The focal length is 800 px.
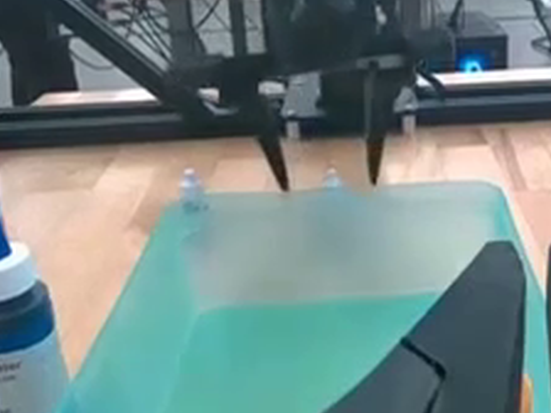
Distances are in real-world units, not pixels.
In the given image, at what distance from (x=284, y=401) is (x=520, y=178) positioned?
1.030 ft

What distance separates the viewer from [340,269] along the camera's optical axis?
477mm

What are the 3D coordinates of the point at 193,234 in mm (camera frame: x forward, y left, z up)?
(471, 43, -15)

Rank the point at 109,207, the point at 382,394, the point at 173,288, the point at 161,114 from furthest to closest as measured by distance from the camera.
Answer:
the point at 161,114
the point at 109,207
the point at 173,288
the point at 382,394

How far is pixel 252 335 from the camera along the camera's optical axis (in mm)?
456

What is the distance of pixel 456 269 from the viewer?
1.535 ft

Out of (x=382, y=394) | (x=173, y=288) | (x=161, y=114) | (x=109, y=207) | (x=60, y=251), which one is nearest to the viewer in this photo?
(x=382, y=394)

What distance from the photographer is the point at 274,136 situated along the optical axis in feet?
1.721

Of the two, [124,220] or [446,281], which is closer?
[446,281]

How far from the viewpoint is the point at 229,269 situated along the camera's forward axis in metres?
0.481

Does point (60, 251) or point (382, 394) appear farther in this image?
point (60, 251)

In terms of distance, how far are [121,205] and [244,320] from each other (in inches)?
8.49

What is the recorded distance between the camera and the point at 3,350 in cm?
31.0

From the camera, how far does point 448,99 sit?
775 mm

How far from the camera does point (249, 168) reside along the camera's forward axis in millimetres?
699

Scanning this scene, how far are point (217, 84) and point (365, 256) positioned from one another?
0.142m

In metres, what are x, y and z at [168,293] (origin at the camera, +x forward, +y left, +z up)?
(0.436, 0.052, -0.044)

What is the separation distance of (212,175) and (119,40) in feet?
0.587

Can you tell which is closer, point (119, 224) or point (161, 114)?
point (119, 224)

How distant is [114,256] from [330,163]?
21.0 centimetres

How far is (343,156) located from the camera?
70.6 cm

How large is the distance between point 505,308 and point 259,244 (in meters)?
0.394

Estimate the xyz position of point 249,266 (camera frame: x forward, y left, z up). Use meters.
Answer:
(0.480, 0.012, -0.035)
